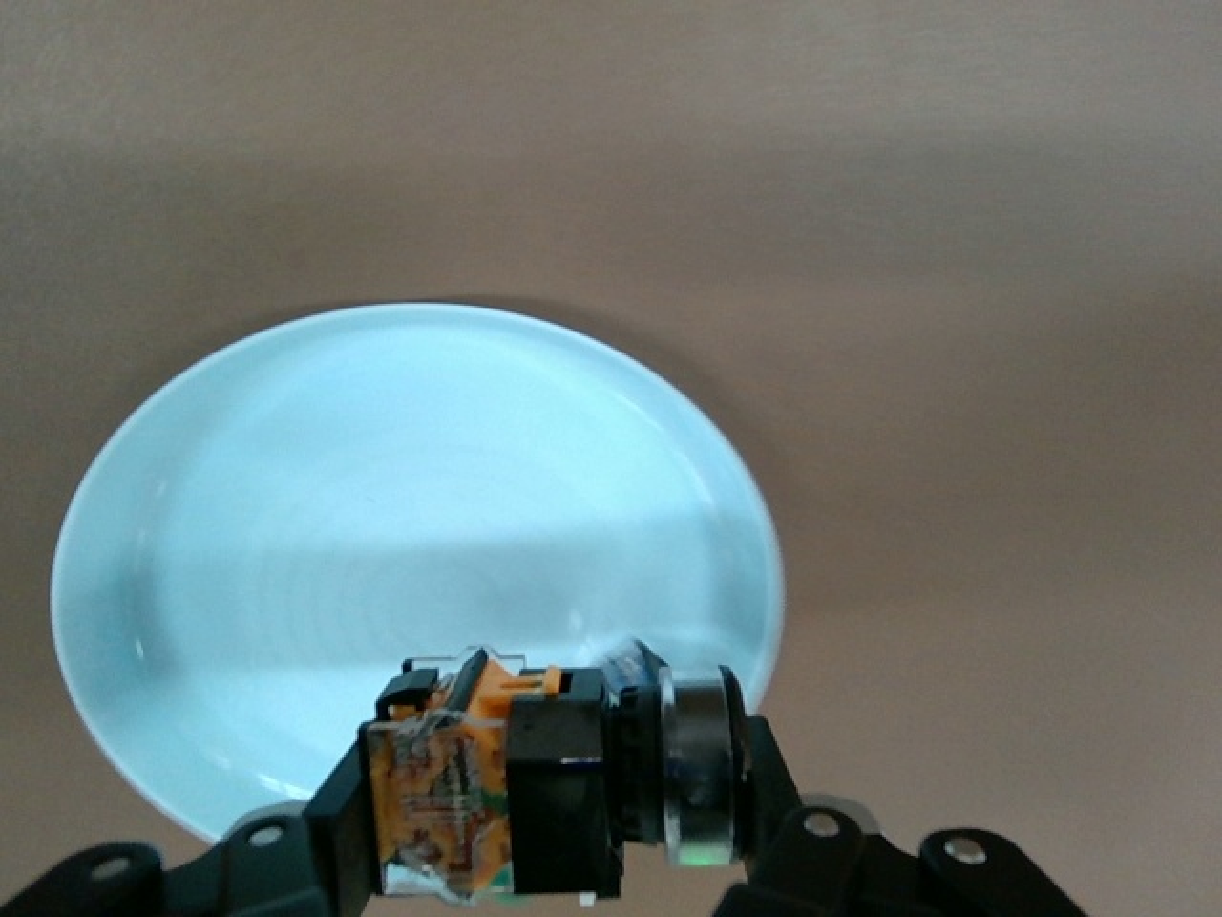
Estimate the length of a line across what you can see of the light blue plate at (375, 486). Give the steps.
Actual size ~ 17.5 cm
Opposite edges: (54, 628), (740, 460)
Size in pixels = sqrt((740 - 54)**2 + (628 - 460)**2) = 706 px
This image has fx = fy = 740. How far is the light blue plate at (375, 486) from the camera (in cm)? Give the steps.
Distance from the camera = focal length * actual size / size in pixels = 740 * 17.5 / 706 = 18.3 cm
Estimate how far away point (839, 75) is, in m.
0.174
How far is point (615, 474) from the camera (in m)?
0.204
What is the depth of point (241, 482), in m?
0.190
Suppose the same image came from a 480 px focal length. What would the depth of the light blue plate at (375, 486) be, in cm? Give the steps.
Distance from the camera = focal length * actual size / size in pixels = 480 * 17.5 / 706 = 11.9 cm
